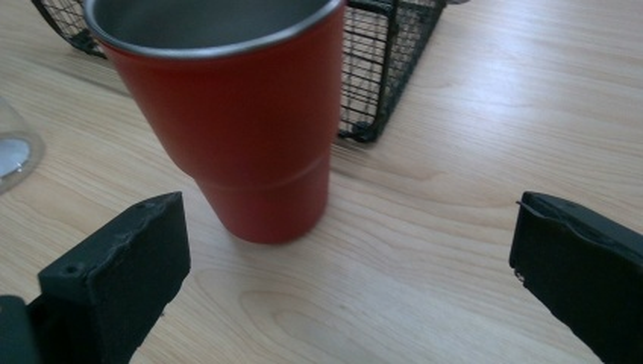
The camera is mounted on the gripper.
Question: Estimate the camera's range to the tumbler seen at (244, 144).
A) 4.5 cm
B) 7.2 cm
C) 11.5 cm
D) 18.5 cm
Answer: C

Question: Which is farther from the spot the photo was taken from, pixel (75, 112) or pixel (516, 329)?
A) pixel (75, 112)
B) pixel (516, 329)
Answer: A

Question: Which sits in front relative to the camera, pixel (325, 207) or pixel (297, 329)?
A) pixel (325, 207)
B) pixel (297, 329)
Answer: B

